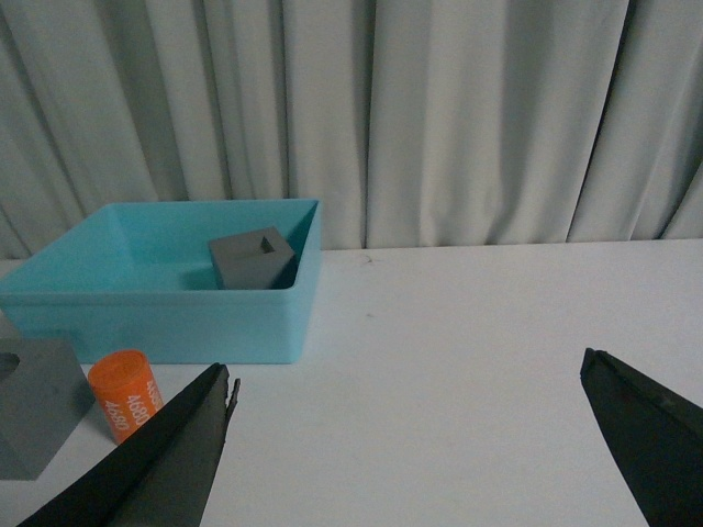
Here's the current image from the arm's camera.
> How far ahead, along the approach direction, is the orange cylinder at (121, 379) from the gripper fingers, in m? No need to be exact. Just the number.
0.19
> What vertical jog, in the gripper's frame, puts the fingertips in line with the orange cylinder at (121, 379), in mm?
down 189
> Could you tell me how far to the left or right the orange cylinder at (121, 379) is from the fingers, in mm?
left 199
